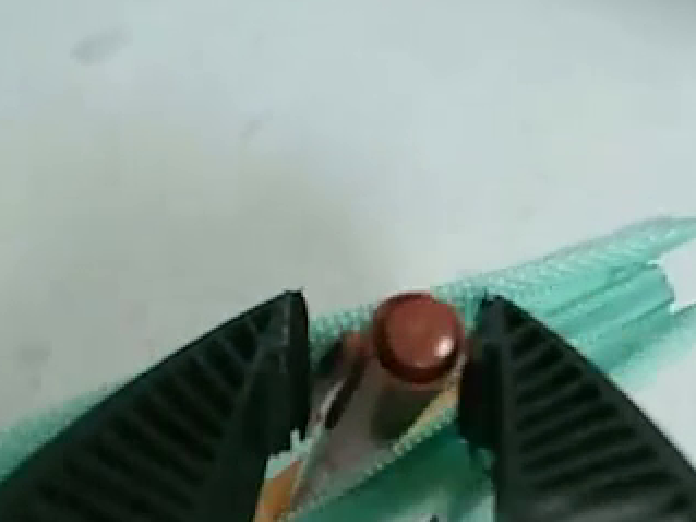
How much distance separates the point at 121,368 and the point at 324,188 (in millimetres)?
105

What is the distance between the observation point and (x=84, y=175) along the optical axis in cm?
40.4

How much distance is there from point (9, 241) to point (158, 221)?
0.06 m

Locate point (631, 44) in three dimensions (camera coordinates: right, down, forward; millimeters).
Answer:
(128, -97, 433)

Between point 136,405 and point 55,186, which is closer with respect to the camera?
point 136,405

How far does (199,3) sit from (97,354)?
17.5 centimetres

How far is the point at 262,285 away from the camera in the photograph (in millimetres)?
380

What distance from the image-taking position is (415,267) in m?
0.38

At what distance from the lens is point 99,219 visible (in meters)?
0.39

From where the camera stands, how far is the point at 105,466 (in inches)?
3.95

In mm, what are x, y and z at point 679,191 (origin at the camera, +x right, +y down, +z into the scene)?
(135, -28, 397)

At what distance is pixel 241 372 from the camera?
0.12 meters

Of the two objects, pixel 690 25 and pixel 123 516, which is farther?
pixel 690 25

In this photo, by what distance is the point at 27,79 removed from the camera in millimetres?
428

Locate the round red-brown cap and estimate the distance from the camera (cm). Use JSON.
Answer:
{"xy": [415, 335], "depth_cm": 13.1}

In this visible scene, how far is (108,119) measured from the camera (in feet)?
1.37

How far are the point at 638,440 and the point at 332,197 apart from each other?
0.30 m

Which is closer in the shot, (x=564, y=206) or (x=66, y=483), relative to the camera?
(x=66, y=483)
